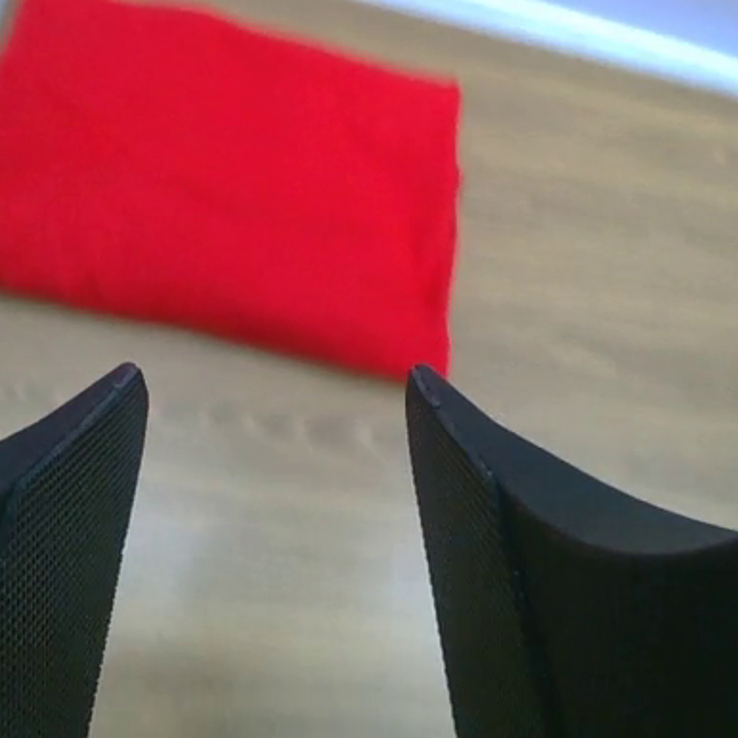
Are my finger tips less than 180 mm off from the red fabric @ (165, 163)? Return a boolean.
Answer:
false
